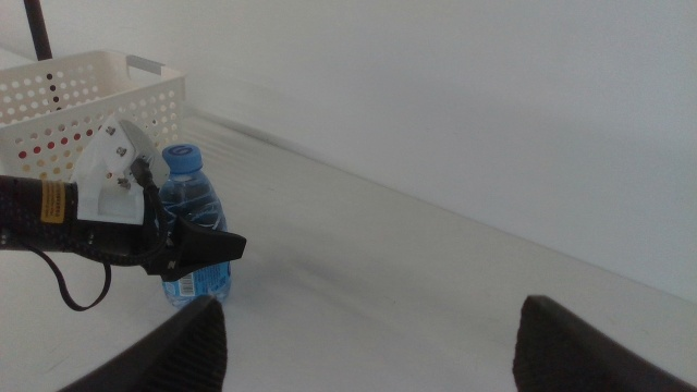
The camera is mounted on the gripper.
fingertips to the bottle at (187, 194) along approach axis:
298 mm
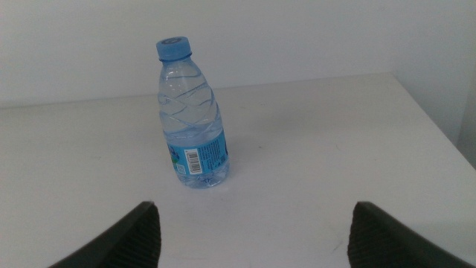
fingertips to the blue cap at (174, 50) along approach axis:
222 mm
